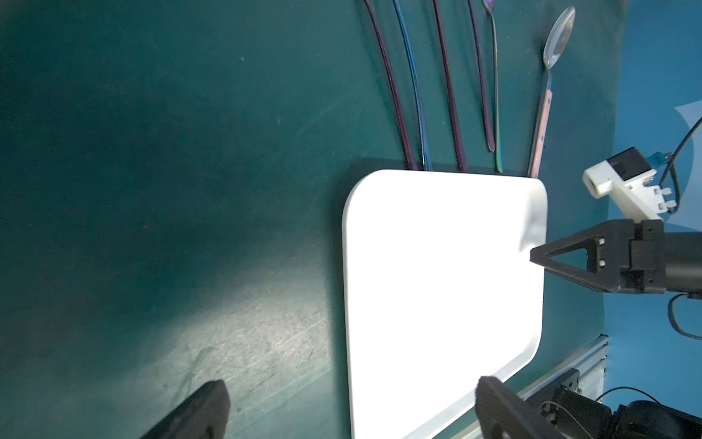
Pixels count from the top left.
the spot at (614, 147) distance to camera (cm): 51.7
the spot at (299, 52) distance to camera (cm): 16.1
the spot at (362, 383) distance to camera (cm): 19.5
